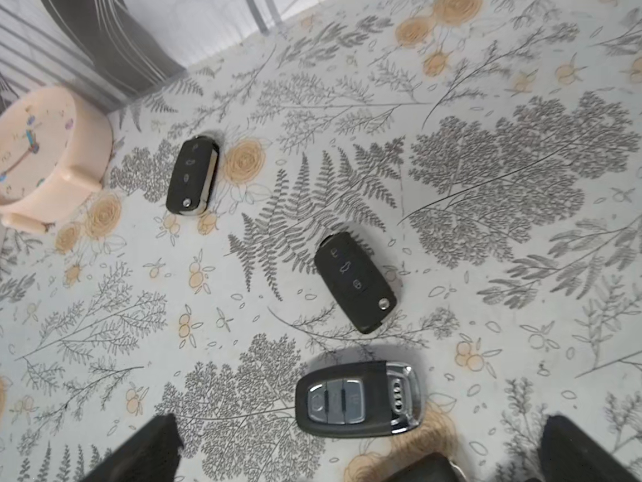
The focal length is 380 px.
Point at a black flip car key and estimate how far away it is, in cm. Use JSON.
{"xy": [198, 156], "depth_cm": 31.7}
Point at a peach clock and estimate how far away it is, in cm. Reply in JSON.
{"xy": [46, 146], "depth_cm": 35.8}
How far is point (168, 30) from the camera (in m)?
0.37
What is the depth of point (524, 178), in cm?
25.0
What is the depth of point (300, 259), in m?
0.28
